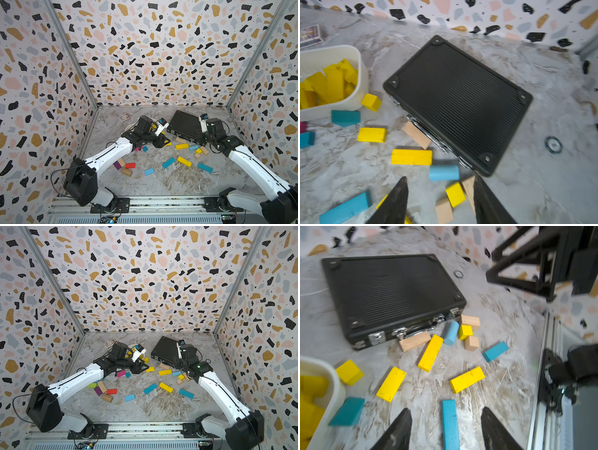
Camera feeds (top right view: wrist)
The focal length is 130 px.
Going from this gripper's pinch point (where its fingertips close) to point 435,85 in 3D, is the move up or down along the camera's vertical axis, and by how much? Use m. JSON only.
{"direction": "up", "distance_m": 0.108}

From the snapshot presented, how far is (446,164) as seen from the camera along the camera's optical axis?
0.949 feet

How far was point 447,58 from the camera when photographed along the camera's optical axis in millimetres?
320

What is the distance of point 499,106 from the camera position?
283mm

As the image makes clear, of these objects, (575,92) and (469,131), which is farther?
(575,92)

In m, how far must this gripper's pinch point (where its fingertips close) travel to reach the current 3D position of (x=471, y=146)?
0.161

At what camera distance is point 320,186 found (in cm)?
25.3

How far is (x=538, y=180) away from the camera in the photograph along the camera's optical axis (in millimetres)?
295

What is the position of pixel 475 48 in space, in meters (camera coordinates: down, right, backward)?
(-0.193, 0.085, -0.419)

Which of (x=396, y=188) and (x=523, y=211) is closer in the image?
(x=396, y=188)

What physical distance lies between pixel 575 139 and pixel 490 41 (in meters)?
0.353

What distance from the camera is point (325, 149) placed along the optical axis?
10.94 inches

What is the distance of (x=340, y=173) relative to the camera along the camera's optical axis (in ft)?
0.867

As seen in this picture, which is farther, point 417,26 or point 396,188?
point 417,26

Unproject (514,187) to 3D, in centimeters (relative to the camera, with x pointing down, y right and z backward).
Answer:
(15.4, 14.2, -28.6)

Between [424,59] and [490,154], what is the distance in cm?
25.2

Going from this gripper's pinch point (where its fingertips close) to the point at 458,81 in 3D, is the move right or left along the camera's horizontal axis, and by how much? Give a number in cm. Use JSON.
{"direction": "right", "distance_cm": 2.8}

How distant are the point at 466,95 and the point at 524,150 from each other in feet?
0.617

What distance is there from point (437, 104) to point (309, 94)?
0.315 m

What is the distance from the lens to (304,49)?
1.202 feet

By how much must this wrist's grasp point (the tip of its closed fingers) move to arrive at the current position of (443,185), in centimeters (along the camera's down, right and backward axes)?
(9.9, -0.7, -17.9)

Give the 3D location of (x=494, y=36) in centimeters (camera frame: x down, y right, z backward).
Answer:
(-25.5, 16.4, -46.8)

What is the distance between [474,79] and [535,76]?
0.224m

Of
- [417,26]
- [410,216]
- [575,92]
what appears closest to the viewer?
[410,216]

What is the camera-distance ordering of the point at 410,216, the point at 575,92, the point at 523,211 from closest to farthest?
the point at 410,216, the point at 523,211, the point at 575,92

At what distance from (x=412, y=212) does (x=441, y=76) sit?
282mm

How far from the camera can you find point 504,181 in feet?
0.944
